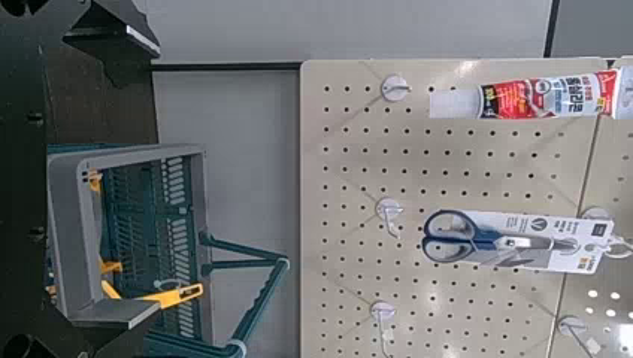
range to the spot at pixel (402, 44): 457 mm
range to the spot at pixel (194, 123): 541 mm
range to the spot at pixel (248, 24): 475 mm
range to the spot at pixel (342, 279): 525 mm
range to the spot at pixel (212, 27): 484 mm
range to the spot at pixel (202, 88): 526 mm
